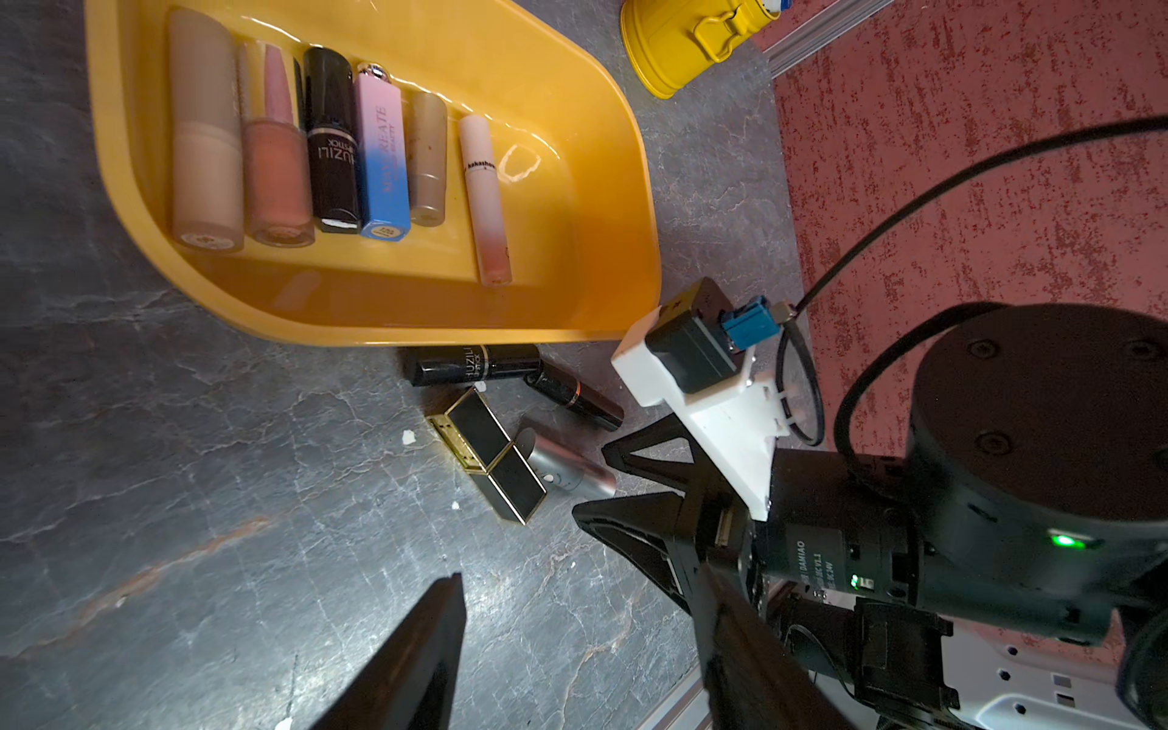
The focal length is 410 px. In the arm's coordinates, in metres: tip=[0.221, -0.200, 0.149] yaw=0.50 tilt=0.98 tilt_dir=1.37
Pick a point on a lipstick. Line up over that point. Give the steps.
Lipstick: at (326, 67)
Spot straight below the gripper: (374, 525)
Offset right in the picture ≈ -0.048 m
Offset up in the picture ≈ 0.191 m
Picture right, in the arm's axes = (cos(yaw), sin(yaw)) = (cos(0.50), sin(0.50)) = (0.878, 0.479)
Picture up, in the arm's axes = (-sin(yaw), cos(yaw)) = (-0.479, 0.878)
Move = offset right × picture right + offset up × picture up = -0.048 × (0.878, 0.479) + 0.191 × (-0.479, 0.878) = (-0.134, 0.145) m
Target = tip + move = (0.221, -0.200) + (-0.134, 0.145) = (0.087, -0.055) m
Distance to move = √((-0.134)² + 0.145²) = 0.197 m
Lined up to begin with (within 0.02 m)? 0.197 ≥ 0.02, so no
